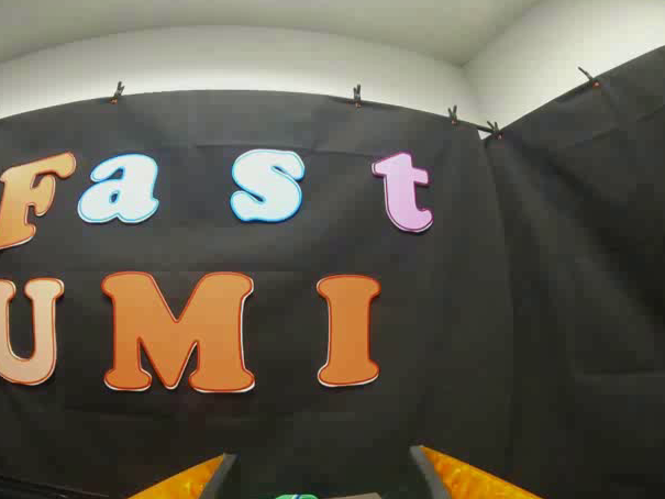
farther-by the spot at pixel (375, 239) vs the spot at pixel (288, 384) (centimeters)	17.8
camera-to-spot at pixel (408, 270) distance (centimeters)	97.8
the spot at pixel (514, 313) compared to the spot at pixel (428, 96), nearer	spot at pixel (514, 313)
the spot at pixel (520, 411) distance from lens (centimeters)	85.1
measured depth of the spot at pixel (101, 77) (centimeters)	116.9
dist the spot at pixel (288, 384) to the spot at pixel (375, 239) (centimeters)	49.9
